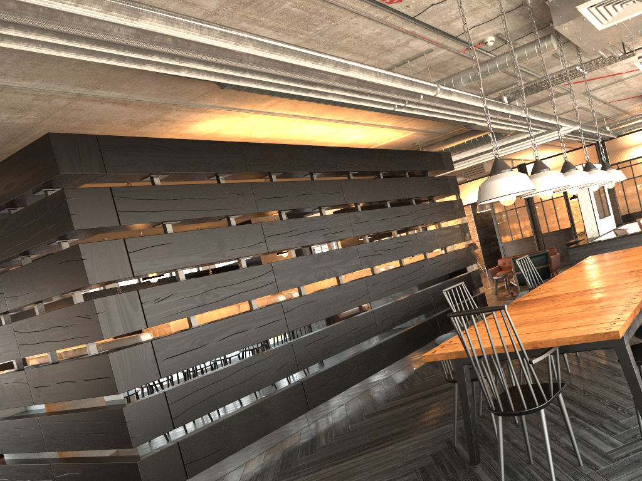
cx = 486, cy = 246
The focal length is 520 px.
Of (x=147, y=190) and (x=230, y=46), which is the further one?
(x=147, y=190)

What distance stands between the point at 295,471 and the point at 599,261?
3426mm

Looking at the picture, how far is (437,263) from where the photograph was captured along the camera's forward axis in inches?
290

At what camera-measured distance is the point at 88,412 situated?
12.4 feet

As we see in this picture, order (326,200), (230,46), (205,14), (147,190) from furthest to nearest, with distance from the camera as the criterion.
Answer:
1. (326,200)
2. (147,190)
3. (205,14)
4. (230,46)

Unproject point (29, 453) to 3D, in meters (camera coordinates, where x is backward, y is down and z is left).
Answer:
(-4.37, 1.74, 3.82)

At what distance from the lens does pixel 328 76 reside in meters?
3.71

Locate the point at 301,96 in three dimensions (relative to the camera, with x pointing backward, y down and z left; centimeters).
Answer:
(-419, -120, 149)

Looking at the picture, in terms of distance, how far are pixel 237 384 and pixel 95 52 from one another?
274 centimetres

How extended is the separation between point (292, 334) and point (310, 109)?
7.79ft

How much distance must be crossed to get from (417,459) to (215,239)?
2534mm

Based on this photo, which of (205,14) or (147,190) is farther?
(147,190)

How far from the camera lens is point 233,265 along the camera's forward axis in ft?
34.5

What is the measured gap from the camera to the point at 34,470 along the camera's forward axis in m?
4.26

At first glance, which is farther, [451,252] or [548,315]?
[451,252]

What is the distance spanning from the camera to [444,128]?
323 inches

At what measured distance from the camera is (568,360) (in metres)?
4.97

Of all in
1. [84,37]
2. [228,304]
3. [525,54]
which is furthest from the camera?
[525,54]

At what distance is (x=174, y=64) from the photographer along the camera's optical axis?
9.87 ft

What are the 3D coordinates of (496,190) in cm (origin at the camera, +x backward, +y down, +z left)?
(-287, -30, -5)

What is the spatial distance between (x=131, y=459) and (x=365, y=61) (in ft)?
11.7

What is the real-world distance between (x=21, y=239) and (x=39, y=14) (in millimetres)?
2460

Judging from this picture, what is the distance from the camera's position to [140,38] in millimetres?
2556
